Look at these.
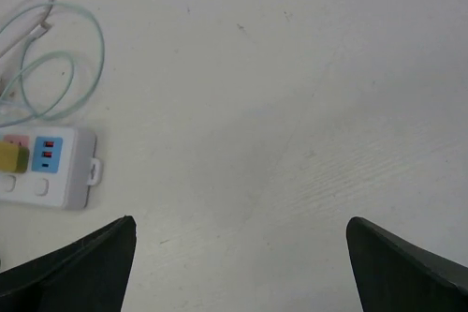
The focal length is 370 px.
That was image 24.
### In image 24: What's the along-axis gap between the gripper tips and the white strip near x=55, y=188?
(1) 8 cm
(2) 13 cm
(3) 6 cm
(2) 13 cm

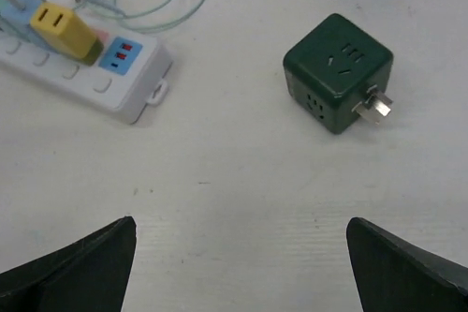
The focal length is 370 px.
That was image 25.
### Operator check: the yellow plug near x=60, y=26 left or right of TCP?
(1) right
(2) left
(2) left

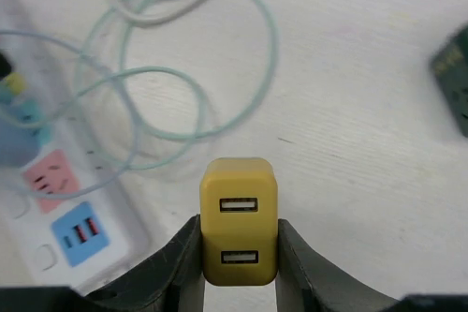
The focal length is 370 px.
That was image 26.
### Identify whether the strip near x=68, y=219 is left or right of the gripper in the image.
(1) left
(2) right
(1) left

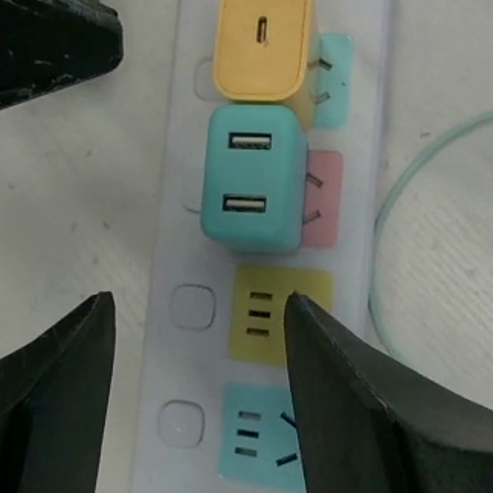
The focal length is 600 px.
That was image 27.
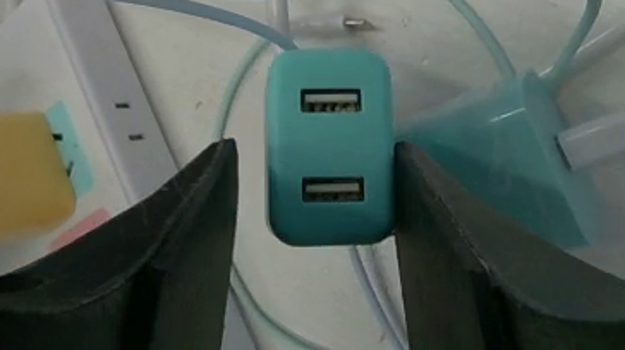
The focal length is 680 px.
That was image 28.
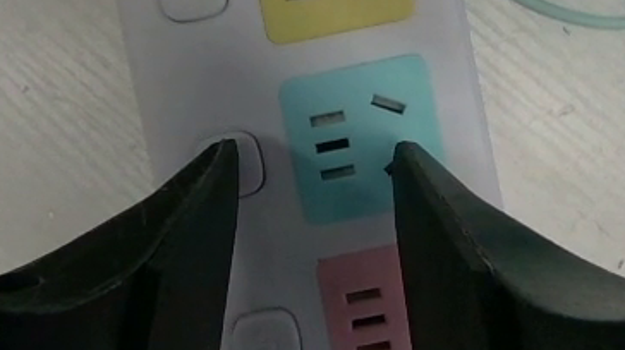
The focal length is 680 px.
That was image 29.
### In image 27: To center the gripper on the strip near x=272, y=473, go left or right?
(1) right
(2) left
(1) right

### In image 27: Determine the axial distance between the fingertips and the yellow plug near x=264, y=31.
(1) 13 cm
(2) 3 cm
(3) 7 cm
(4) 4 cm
(3) 7 cm

